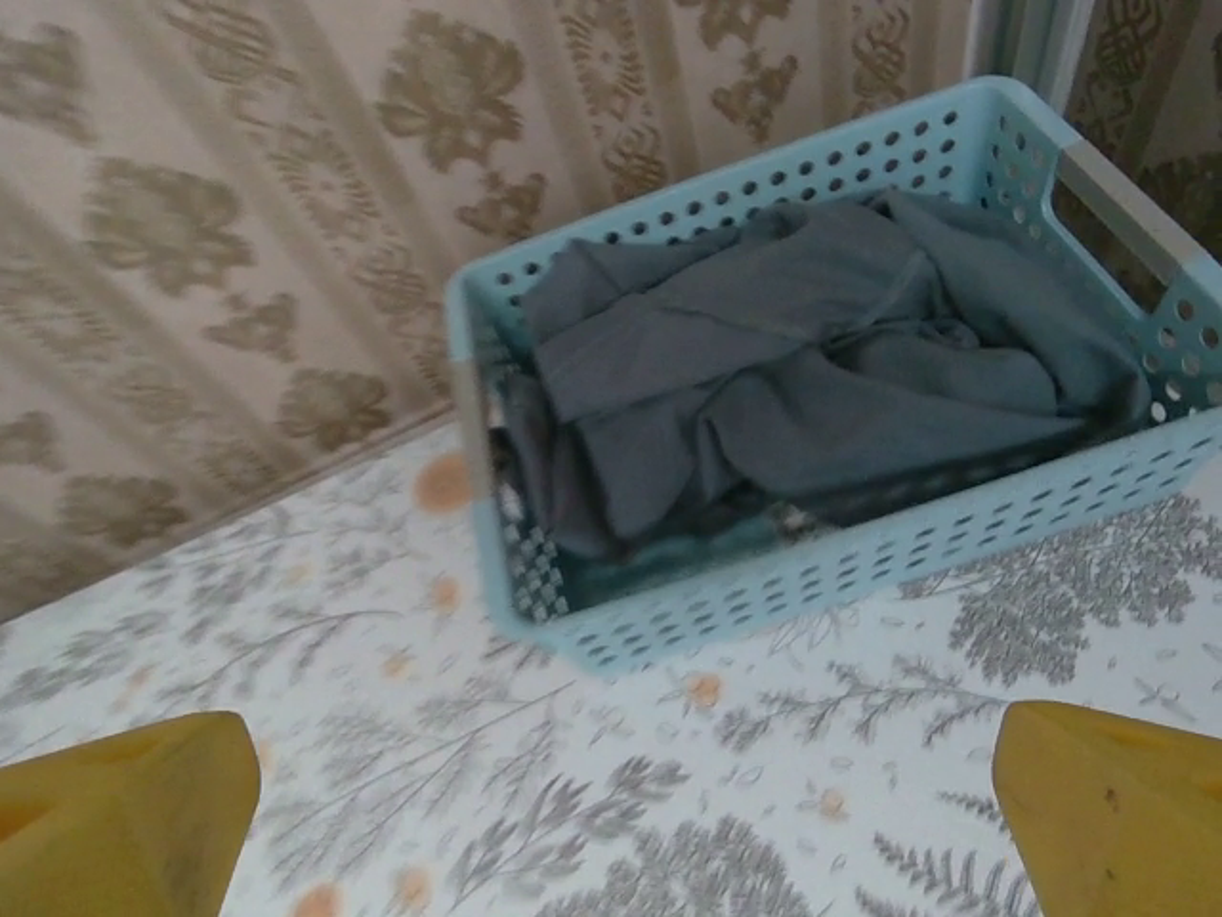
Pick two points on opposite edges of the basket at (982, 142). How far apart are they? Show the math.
Actual span ~ 21.1 cm
Edge pixels: (761, 153), (901, 582)
Span in the image = sqrt((901 - 761)**2 + (582 - 153)**2) = 451 px
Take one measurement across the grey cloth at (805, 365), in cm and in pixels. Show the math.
Actual span ~ 24.0 cm
Edge pixels: (507, 419), (1093, 313)
Span in the image = sqrt((1093 - 507)**2 + (419 - 313)**2) = 596 px
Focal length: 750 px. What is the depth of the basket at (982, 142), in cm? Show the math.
Distance from the camera = focal length * actual span / span in the image = 750 * 21.1 / 451 = 35.1 cm
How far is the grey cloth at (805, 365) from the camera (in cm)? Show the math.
Distance from the camera = focal length * actual span / span in the image = 750 * 24.0 / 596 = 30.2 cm
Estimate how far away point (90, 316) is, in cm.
34.7
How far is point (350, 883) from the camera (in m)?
0.313
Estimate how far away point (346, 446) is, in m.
0.463
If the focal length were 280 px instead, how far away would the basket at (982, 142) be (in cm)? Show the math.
Distance from the camera = focal length * actual span / span in the image = 280 * 21.1 / 451 = 13.1 cm
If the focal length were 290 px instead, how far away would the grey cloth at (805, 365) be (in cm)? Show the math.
Distance from the camera = focal length * actual span / span in the image = 290 * 24.0 / 596 = 11.7 cm
